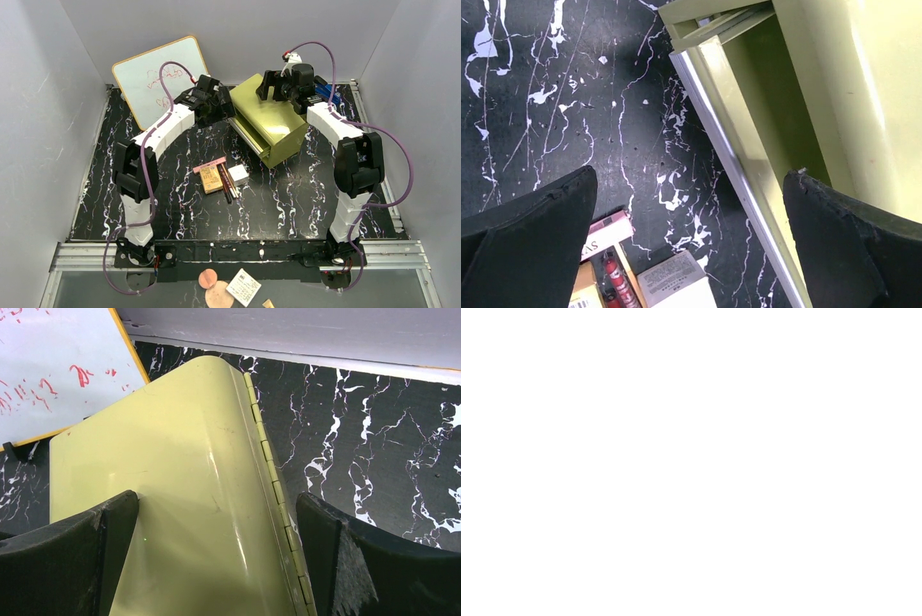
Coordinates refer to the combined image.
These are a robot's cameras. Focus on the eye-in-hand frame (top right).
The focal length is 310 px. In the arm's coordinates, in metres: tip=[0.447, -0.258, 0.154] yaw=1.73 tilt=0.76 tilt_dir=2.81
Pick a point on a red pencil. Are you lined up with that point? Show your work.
Red pencil: at (613, 279)
Spot straight below the gripper: (626, 126)
Offset right in the picture ≈ -0.020 m
Offset up in the picture ≈ -0.141 m
Picture right, in the arm's axes = (cos(yaw), sin(yaw)) = (cos(1.73), sin(1.73)) = (-0.159, 0.987)
Picture up, in the arm's axes = (-sin(yaw), cos(yaw)) = (-0.987, -0.159)
Move = offset right · picture right + offset up · picture up = -0.020 · (-0.159, 0.987) + (-0.141) · (-0.987, -0.159) = (0.142, 0.003) m
Target = tip + move = (0.447, -0.258) + (0.142, 0.003) = (0.589, -0.255) m
Length of the move = √(0.142² + 0.003²) = 0.142 m
Lined up (within 0.02 m)? 0.142 ≥ 0.02, so no
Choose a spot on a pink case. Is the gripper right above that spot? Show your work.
Pink case: at (607, 230)
Spot straight below the gripper: (626, 126)
Offset right in the picture ≈ -0.023 m
Offset up in the picture ≈ -0.088 m
Picture right, in the arm's axes = (cos(yaw), sin(yaw)) = (cos(1.73), sin(1.73)) = (-0.159, 0.987)
Picture up, in the arm's axes = (-sin(yaw), cos(yaw)) = (-0.987, -0.159)
Move = offset right · picture right + offset up · picture up = -0.023 · (-0.159, 0.987) + (-0.088) · (-0.987, -0.159) = (0.091, -0.009) m
Target = tip + move = (0.447, -0.258) + (0.091, -0.009) = (0.538, -0.267) m
Length of the move = √(0.091² + (-0.009)²) = 0.091 m
Lined up (within 0.02 m)? 0.091 ≥ 0.02, so no
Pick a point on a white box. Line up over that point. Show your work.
White box: at (678, 286)
Spot straight below the gripper: (626, 126)
Offset right in the picture ≈ 0.033 m
Offset up in the picture ≈ -0.143 m
Picture right, in the arm's axes = (cos(yaw), sin(yaw)) = (cos(1.73), sin(1.73)) = (-0.159, 0.987)
Picture up, in the arm's axes = (-sin(yaw), cos(yaw)) = (-0.987, -0.159)
Move = offset right · picture right + offset up · picture up = 0.033 · (-0.159, 0.987) + (-0.143) · (-0.987, -0.159) = (0.136, 0.055) m
Target = tip + move = (0.447, -0.258) + (0.136, 0.055) = (0.583, -0.203) m
Length of the move = √(0.136² + 0.055²) = 0.147 m
Lined up to begin with (within 0.02 m)? 0.147 ≥ 0.02, so no
